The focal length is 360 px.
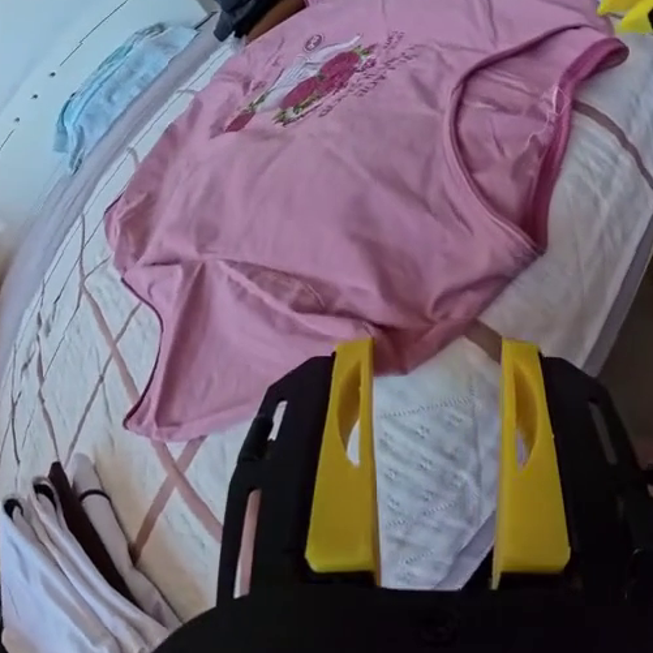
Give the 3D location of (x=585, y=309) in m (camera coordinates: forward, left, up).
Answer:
(0.198, -0.168, 0.013)

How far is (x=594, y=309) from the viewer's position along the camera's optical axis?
0.200 metres

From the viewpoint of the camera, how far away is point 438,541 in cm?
18.9

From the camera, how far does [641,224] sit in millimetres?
201

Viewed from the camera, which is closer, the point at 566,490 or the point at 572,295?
the point at 566,490

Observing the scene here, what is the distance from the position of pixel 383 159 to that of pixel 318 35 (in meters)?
0.414

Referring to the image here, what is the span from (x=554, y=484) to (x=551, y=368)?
0.040 m

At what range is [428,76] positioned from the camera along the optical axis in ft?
0.935

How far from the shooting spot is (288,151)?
13.35 inches

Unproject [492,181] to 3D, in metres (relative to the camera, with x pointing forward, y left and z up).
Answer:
(0.209, -0.102, 0.096)

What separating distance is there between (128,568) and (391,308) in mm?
287

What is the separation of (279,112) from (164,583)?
0.479 meters

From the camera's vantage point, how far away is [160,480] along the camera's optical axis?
26.7 cm

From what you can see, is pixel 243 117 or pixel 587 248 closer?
pixel 587 248

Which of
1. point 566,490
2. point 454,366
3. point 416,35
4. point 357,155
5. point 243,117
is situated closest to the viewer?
point 566,490

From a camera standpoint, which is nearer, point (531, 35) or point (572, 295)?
point (572, 295)

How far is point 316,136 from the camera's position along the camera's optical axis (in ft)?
1.071

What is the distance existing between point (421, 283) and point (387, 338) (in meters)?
0.039

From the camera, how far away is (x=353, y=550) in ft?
0.204

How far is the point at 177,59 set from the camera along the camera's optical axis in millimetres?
1305

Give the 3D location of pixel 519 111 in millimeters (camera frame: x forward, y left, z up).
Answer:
(218, -132, 164)

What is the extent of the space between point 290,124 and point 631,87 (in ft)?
1.105

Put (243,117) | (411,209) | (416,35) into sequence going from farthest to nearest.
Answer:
(243,117), (416,35), (411,209)
